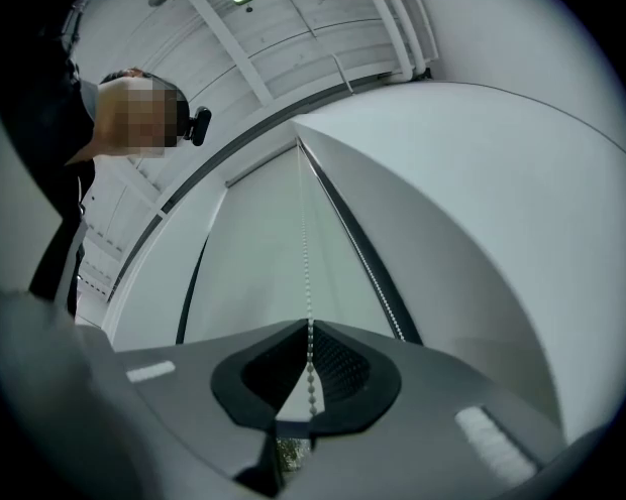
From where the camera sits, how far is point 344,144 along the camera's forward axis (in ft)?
0.599

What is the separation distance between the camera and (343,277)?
12.92 inches

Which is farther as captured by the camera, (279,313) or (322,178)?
(322,178)

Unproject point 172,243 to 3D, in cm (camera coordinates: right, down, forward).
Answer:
(-66.3, -3.0, 57.0)

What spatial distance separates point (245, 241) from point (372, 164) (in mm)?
544

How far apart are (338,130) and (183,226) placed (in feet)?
2.788

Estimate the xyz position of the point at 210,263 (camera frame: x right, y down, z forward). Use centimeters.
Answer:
(-45.3, 6.1, 60.1)

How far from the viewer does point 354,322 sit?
0.874 ft

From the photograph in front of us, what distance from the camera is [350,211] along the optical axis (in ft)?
1.391

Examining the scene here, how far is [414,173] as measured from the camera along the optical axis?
0.097 meters

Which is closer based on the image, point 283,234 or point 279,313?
point 279,313

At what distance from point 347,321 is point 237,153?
139.4 centimetres

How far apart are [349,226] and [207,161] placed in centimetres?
146.1

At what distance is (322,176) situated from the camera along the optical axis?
2.007 ft

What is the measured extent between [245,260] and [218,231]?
1.289 ft

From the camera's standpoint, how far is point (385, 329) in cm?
23.7

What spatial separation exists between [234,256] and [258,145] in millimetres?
999

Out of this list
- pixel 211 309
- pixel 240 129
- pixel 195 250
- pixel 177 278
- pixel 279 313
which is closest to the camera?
pixel 279 313

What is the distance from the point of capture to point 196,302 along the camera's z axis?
1.636ft

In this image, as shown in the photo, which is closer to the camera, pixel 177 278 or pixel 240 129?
pixel 177 278

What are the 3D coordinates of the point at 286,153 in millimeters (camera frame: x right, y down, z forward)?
(-204, -731, 1035)

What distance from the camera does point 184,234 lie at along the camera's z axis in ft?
2.138

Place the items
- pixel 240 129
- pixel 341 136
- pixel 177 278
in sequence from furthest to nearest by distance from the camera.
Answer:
1. pixel 240 129
2. pixel 177 278
3. pixel 341 136
